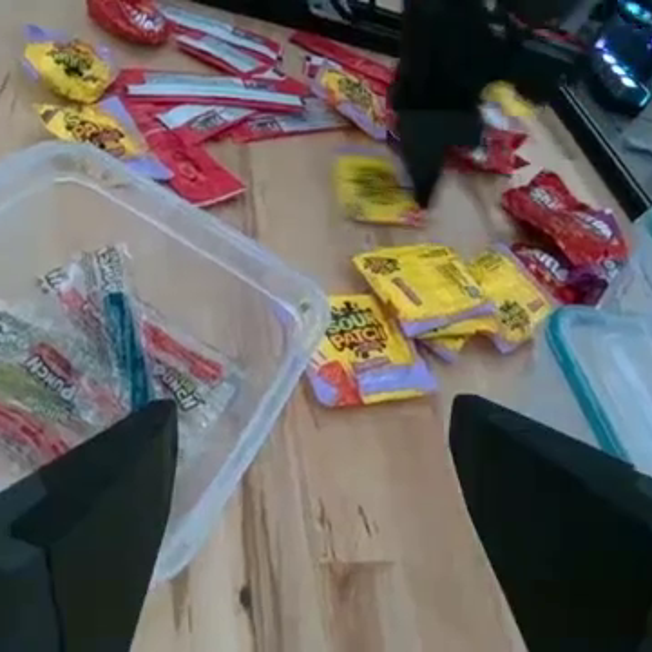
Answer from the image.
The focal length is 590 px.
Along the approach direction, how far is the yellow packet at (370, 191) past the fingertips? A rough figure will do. around 39 centimetres
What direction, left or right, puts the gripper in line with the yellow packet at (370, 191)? right
